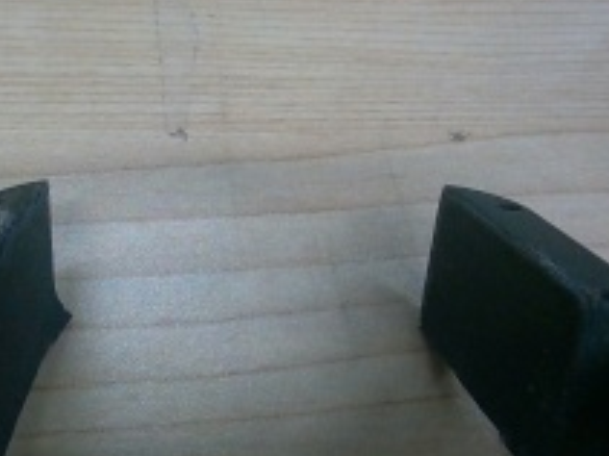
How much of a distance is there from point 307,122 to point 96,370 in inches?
2.50

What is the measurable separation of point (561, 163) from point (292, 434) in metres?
0.08

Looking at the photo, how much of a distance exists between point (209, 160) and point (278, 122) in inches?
0.66

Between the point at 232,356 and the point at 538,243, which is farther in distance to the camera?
the point at 232,356

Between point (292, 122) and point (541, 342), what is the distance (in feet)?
0.23

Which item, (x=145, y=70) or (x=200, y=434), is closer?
(x=200, y=434)

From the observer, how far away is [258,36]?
137 millimetres

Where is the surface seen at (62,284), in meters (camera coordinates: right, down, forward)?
(-0.042, 0.010, 0.104)

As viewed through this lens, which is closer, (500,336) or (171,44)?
(500,336)

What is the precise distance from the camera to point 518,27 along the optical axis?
0.15m

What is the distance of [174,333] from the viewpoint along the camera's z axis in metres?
0.10

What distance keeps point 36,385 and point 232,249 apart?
4.1cm

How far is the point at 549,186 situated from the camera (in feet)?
0.43

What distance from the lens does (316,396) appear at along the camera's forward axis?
0.10 m

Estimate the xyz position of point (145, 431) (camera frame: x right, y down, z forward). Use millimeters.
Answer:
(-25, 32, 96)

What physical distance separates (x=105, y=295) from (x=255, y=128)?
0.148 feet

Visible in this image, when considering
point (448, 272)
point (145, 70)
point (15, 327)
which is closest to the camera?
point (15, 327)

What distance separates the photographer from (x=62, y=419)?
0.10m

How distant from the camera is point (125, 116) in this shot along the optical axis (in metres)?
0.12

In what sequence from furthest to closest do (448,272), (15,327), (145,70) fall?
(145,70)
(448,272)
(15,327)

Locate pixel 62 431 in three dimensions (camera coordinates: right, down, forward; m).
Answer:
(-0.038, 0.032, 0.094)

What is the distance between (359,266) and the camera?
4.55 inches

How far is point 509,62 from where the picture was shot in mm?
144
